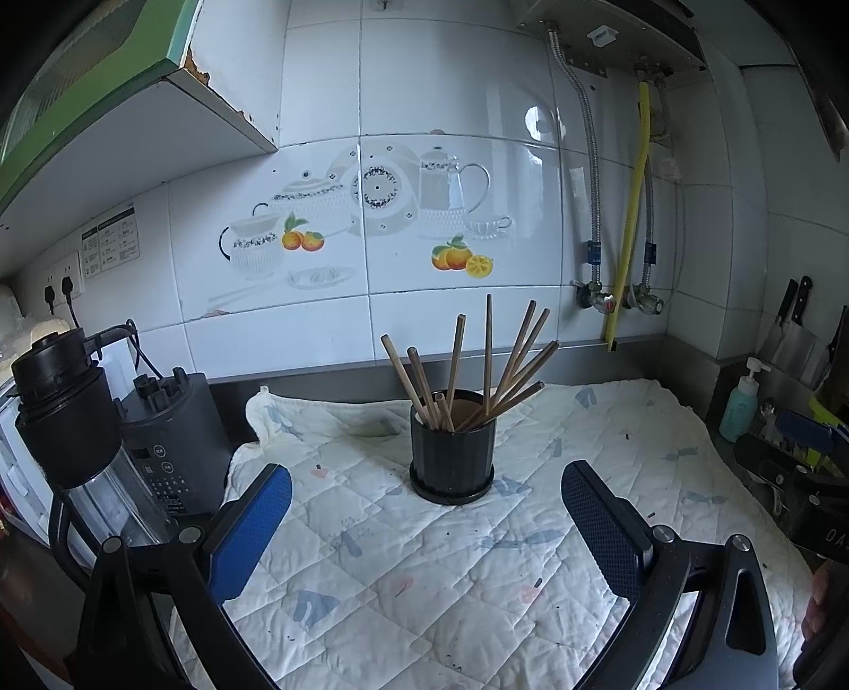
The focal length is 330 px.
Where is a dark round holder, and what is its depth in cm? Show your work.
Pixel: (452, 470)
Opposite edges: (412, 455), (492, 458)
Size in pixels = sqrt((492 - 412)^2 + (458 - 455)^2) = 80 px
Actual size ≈ 9.8 cm
Depth = focal length * actual size / size in pixels = 330 * 9.8 / 80 = 40.4 cm
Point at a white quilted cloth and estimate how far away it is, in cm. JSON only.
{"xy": [375, 585], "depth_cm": 27.6}
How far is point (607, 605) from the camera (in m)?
0.220
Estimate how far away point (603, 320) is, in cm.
57.6
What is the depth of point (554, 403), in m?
0.547
